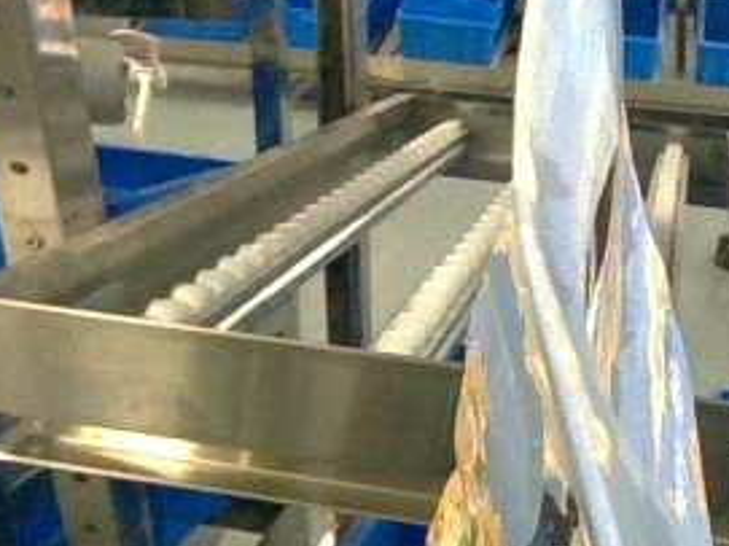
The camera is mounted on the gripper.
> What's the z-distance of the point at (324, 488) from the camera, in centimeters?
62.0 centimeters
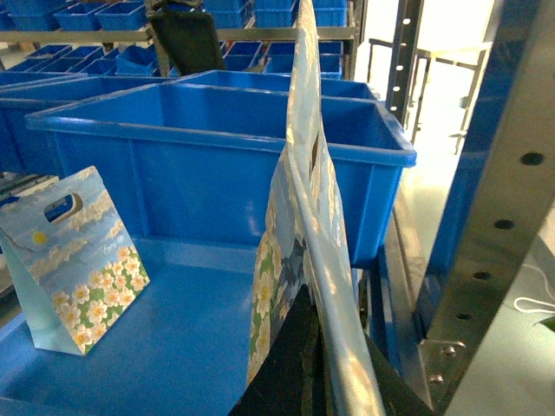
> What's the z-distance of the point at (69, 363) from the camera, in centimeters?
32.8 centimeters
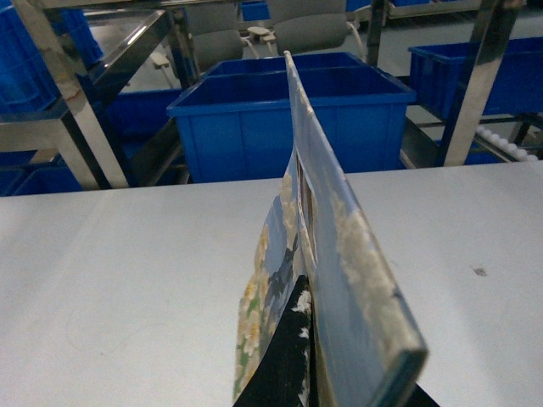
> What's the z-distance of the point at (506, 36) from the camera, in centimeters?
49.0 centimeters
